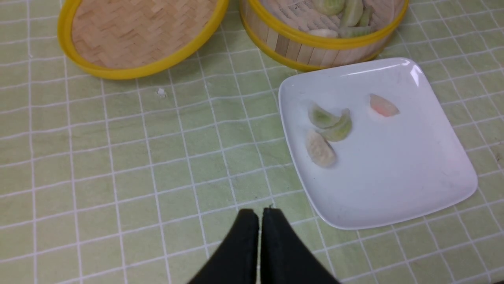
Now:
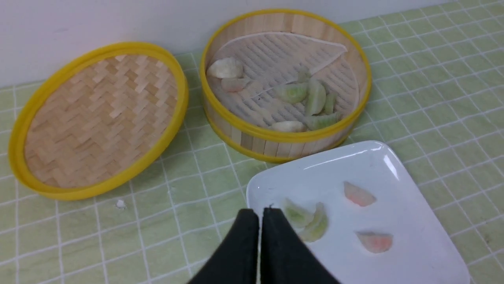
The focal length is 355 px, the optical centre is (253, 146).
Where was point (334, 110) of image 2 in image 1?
[370, 24]
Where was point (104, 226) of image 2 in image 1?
[147, 109]
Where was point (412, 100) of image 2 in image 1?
[445, 27]
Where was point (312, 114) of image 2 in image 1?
[348, 26]
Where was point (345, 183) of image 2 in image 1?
[371, 95]
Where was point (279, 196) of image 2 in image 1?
[309, 100]
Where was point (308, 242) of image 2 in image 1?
[332, 141]
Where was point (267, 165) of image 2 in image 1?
[298, 72]
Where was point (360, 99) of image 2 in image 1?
[396, 15]
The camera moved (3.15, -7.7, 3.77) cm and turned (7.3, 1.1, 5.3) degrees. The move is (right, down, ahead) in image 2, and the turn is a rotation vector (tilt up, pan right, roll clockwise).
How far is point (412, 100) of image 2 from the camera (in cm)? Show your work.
In image 1: (445, 27)
Lens distortion: small
Corrected for the turn = (445, 27) rotated by (-7.3, -1.1, -5.3) degrees = (420, 60)
Disparity in y = 60 − 100 = -40 px
Pixels from centre = 60 − 146 = -86 px
Depth = (focal length × move down − pixels from centre × move ahead) ÷ disparity = (355 × (-7.7) − (-86) × 3.77) ÷ (-40) = (-2733.5 − (-324.22)) ÷ (-40) = -2409.28 ÷ (-40) = 60.2 cm
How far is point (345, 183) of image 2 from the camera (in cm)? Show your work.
In image 1: (371, 95)
Lens distortion: small
Corrected for the turn = (371, 95) rotated by (-7.3, -1.1, -5.3) degrees = (359, 131)
Disparity in y = 131 − 183 = -52 px
Pixels from centre = 131 − 146 = -15 px
Depth = (focal length × move down − pixels from centre × move ahead) ÷ disparity = (355 × (-7.7) − (-15) × 3.77) ÷ (-52) = (-2733.5 − (-56.55)) ÷ (-52) = -2676.95 ÷ (-52) = 51.5 cm
